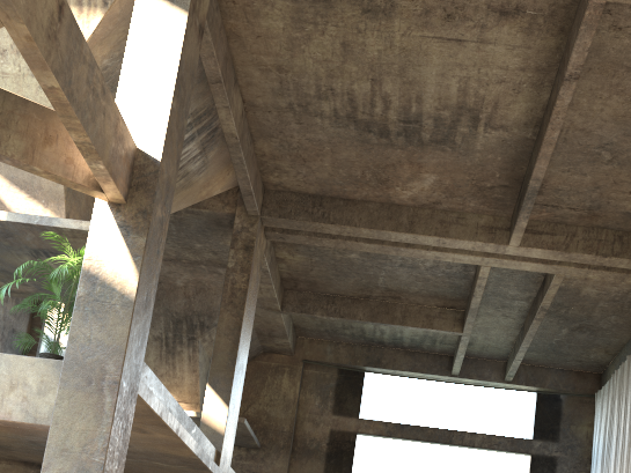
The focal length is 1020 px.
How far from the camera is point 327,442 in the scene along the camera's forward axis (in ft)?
87.5

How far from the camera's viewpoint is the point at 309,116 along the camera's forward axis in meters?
16.4

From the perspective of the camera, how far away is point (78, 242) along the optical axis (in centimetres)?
1369

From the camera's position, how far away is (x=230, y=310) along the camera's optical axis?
18219 mm

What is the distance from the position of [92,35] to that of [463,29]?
15.3ft

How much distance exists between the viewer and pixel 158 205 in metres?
11.2

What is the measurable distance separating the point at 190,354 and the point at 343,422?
5.21 meters

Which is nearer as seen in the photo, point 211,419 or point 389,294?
point 211,419

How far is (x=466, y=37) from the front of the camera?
13817 mm

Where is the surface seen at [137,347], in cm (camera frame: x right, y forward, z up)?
(-187, 1078, -117)

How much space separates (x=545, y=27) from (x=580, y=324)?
37.6 feet

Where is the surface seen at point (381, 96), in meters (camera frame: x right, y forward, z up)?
(0.98, 15.49, 2.01)

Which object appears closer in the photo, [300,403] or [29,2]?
[29,2]

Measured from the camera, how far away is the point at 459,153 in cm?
1670

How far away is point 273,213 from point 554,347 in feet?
31.9

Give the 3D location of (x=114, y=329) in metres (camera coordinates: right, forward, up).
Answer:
(-2.05, 10.49, -0.95)

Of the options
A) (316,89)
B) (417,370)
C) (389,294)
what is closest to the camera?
(316,89)

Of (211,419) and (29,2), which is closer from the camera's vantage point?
(29,2)

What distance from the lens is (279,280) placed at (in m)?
23.2

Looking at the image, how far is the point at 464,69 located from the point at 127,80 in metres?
5.06

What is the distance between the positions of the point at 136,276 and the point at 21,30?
125 inches

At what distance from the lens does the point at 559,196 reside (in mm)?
17529

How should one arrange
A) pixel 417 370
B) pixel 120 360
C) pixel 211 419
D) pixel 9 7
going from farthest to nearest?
pixel 417 370, pixel 211 419, pixel 120 360, pixel 9 7
